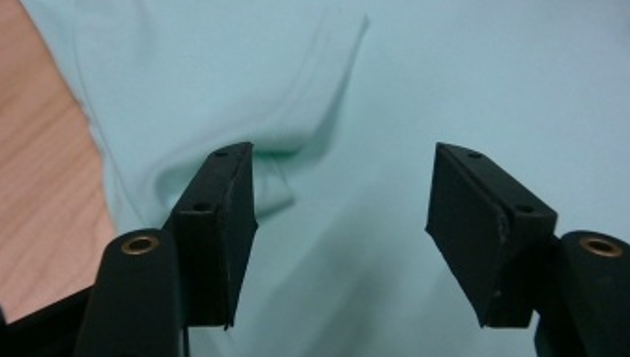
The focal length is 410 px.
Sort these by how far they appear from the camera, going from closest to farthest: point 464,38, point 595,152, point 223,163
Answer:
point 223,163
point 595,152
point 464,38

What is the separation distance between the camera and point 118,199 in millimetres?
133

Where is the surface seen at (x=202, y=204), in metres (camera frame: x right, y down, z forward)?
(-0.021, 0.005, 0.077)

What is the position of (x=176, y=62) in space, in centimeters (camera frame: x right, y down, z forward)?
(-5.7, -4.8, 16.5)

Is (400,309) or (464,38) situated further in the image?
(464,38)

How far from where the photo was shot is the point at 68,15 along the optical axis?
7.08 inches

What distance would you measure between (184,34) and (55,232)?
94 mm

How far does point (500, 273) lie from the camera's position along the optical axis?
3.02 inches

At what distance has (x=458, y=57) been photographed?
0.171m

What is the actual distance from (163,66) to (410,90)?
0.332 ft

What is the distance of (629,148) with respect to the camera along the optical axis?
15.3 centimetres

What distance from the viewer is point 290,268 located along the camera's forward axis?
13.0 centimetres

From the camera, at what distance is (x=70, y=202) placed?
0.139 meters

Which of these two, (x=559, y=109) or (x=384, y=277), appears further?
(x=559, y=109)

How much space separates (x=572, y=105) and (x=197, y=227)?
0.156 m

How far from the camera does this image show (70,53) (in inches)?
6.69

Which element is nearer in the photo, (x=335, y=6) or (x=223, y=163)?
(x=223, y=163)

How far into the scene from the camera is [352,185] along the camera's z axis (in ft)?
0.472

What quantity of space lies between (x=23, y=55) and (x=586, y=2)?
0.831ft

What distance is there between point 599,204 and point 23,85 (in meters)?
0.225

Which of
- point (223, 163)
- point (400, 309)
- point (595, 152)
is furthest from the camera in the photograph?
point (595, 152)

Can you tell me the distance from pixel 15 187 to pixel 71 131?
0.090 feet

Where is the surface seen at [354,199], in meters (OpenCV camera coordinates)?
(0.014, 0.007, 0.141)
